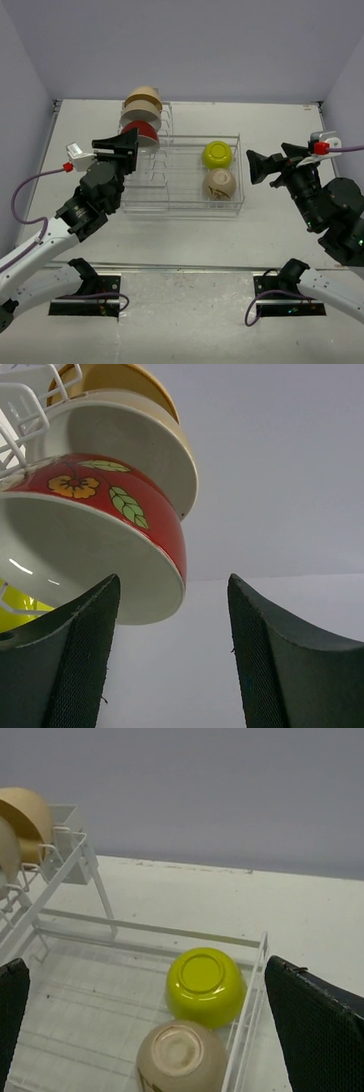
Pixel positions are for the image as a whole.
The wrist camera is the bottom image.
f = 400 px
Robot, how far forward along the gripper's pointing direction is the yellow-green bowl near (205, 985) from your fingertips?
Approx. 16.7 centimetres.
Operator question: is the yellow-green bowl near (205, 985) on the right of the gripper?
Yes
